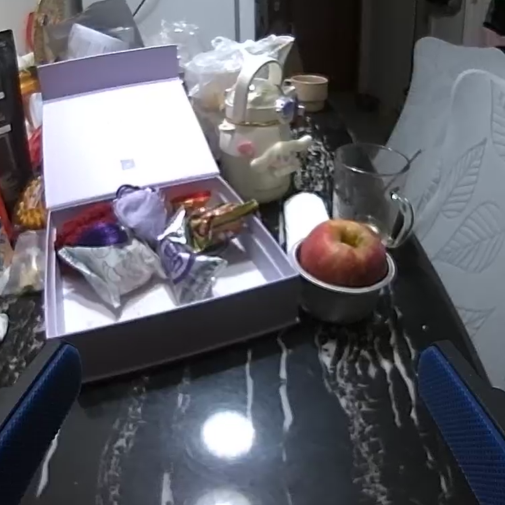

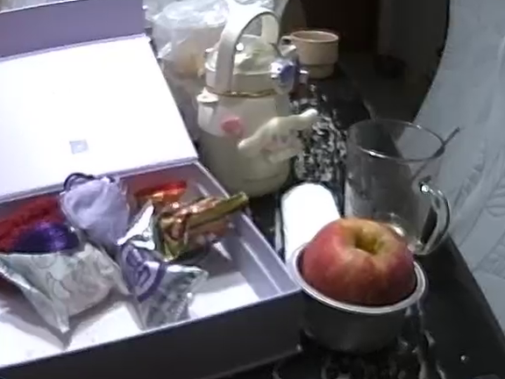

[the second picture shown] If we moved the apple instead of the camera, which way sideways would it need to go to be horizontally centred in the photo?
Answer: left
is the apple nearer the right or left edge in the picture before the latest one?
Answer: right
